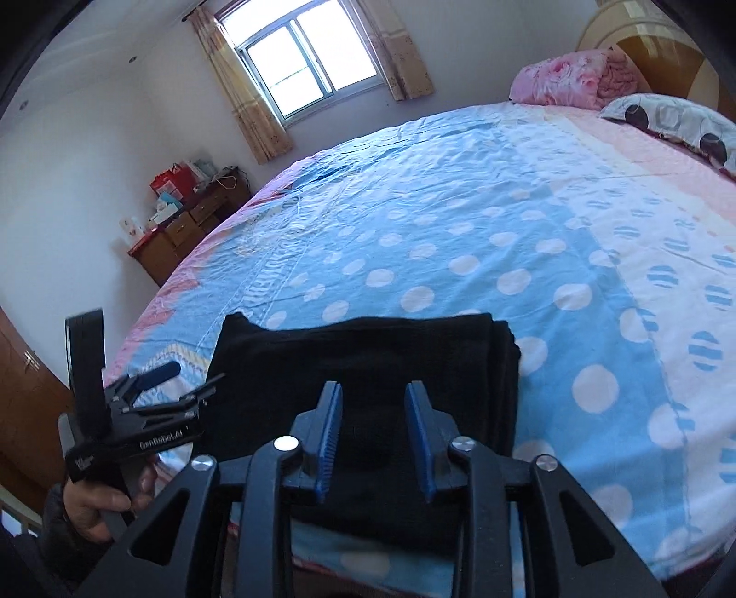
[request] How much larger is the depth of the point at column 410, row 133 than that of the point at column 549, row 451?
[reply] 81.6cm
[request] How far away does the point at column 326, row 419 sit from the point where this was shot?
[reply] 9.3cm
[request] Check whether the distance from the camera to the point at column 566, row 255 is below 12cm. Answer yes or no.
[reply] no
